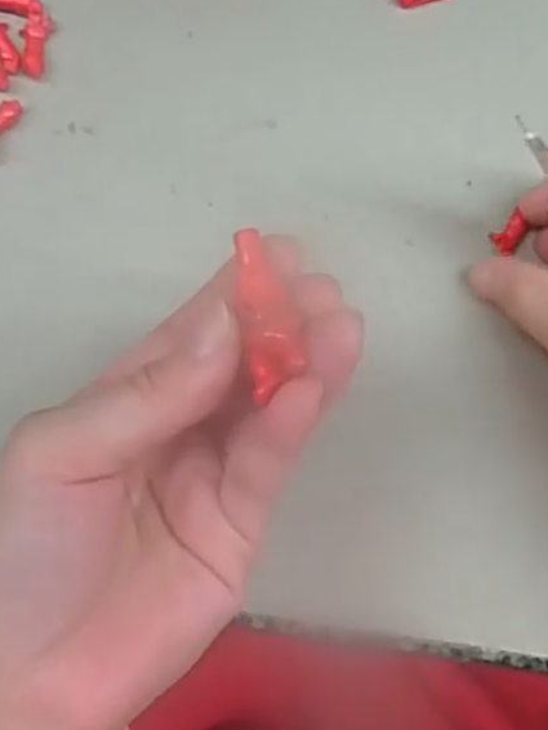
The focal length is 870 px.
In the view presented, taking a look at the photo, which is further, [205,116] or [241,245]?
[205,116]

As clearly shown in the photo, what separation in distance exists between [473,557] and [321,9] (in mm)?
202

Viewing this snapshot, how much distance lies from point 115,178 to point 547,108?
0.530 ft

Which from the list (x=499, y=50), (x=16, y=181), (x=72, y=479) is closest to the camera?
(x=72, y=479)

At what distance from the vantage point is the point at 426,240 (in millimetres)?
308

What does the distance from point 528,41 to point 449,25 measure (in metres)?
0.031

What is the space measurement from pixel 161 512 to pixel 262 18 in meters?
0.184

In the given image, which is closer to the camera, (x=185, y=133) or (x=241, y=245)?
(x=241, y=245)

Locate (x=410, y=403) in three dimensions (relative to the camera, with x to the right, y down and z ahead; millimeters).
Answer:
(47, 13, 299)

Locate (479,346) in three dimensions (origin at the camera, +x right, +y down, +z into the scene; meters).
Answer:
(0.071, -0.006, 0.302)

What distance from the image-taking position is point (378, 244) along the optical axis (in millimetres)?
306

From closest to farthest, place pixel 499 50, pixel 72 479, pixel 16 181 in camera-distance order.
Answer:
pixel 72 479
pixel 16 181
pixel 499 50

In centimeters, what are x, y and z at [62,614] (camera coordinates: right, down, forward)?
(-4.8, 5.6, 19.5)

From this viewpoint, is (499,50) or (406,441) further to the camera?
(499,50)

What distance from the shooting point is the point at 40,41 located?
302mm

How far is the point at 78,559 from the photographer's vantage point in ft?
0.643

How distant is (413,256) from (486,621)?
0.417 ft

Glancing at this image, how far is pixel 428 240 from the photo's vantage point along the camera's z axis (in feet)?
1.010

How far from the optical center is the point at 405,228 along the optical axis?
30.9 cm

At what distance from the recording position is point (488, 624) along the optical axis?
0.294 metres

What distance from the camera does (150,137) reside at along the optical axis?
301 millimetres

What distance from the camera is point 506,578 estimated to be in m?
0.297

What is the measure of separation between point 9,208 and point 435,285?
14.7cm
